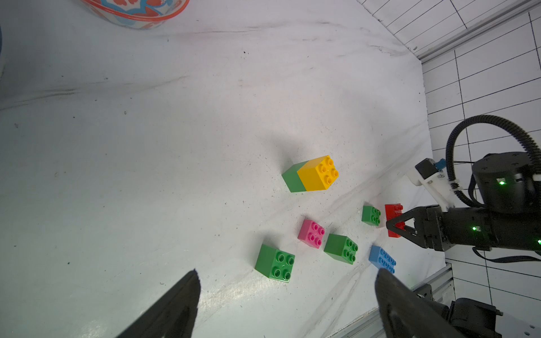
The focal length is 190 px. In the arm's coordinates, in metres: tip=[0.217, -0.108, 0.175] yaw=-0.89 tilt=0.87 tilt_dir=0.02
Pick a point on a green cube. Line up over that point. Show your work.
Green cube: pixel (275, 262)
Going straight down, the gripper lands at: (199, 237)
Offset right in the image ≈ 0.079 m
Offset up in the image ≈ -0.030 m
Image right, in the arm's axes = (cos(yaw), sin(yaw)) = (cos(-0.89), sin(-0.89)) = (0.629, -0.777)
Image up, in the arm's axes = (-sin(yaw), cos(yaw)) = (0.777, 0.629)
Move = offset right * image right + offset up * image up = 0.079 * (0.629, -0.777) + (-0.030) * (0.777, 0.629) = (0.026, -0.080) m
Target = tip + move = (0.217, -0.108) + (0.026, -0.080) = (0.243, -0.188) m
Length of the move = sqrt(0.026^2 + (-0.080)^2) = 0.084 m
Already lined up (within 0.02 m)? 0.084 >= 0.02, so no
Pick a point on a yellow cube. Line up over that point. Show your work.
Yellow cube: pixel (318, 173)
Going straight down, the gripper lands at: (199, 237)
Offset right in the image ≈ 0.118 m
Offset up in the image ≈ 0.071 m
Image right, in the arm's axes = (cos(yaw), sin(yaw)) = (cos(-0.89), sin(-0.89)) = (0.629, -0.777)
Image up, in the arm's axes = (-sin(yaw), cos(yaw)) = (0.777, 0.629)
Move = offset right * image right + offset up * image up = 0.118 * (0.629, -0.777) + 0.071 * (0.777, 0.629) = (0.129, -0.047) m
Target = tip + move = (0.217, -0.108) + (0.129, -0.047) = (0.346, -0.155) m
Length of the move = sqrt(0.129^2 + (-0.047)^2) = 0.137 m
Already lined up (within 0.02 m)? 0.137 >= 0.02, so no
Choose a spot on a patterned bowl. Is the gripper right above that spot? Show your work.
Patterned bowl: pixel (151, 17)
Going straight down, the gripper lands at: (199, 237)
Offset right in the image ≈ -0.069 m
Offset up in the image ≈ 0.205 m
Image right, in the arm's axes = (cos(yaw), sin(yaw)) = (cos(-0.89), sin(-0.89)) = (0.629, -0.777)
Image up, in the arm's axes = (-sin(yaw), cos(yaw)) = (0.777, 0.629)
Move = offset right * image right + offset up * image up = -0.069 * (0.629, -0.777) + 0.205 * (0.777, 0.629) = (0.116, 0.183) m
Target = tip + move = (0.217, -0.108) + (0.116, 0.183) = (0.333, 0.075) m
Length of the move = sqrt(0.116^2 + 0.183^2) = 0.217 m
Lined up (within 0.02 m)? 0.217 >= 0.02, so no
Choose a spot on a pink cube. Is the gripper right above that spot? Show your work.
Pink cube: pixel (312, 231)
Going straight down, the gripper lands at: (199, 237)
Offset right in the image ≈ 0.161 m
Offset up in the image ≈ -0.003 m
Image right, in the arm's axes = (cos(yaw), sin(yaw)) = (cos(-0.89), sin(-0.89)) = (0.629, -0.777)
Image up, in the arm's axes = (-sin(yaw), cos(yaw)) = (0.777, 0.629)
Move = offset right * image right + offset up * image up = 0.161 * (0.629, -0.777) + (-0.003) * (0.777, 0.629) = (0.099, -0.127) m
Target = tip + move = (0.217, -0.108) + (0.099, -0.127) = (0.316, -0.235) m
Length of the move = sqrt(0.099^2 + (-0.127)^2) = 0.161 m
Lined up (within 0.02 m)? 0.161 >= 0.02, so no
